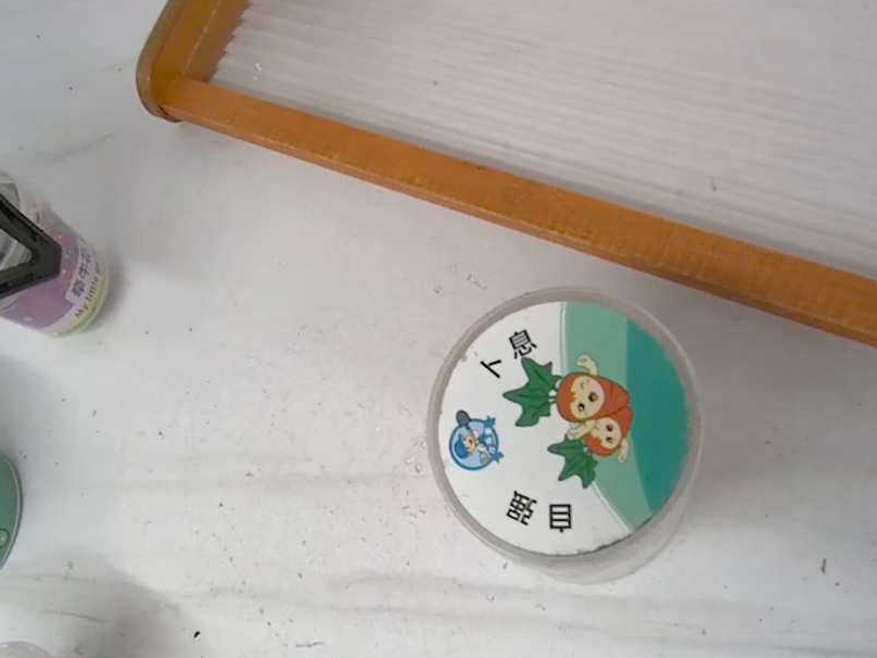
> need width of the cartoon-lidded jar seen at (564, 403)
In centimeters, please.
approx. 8.2 cm
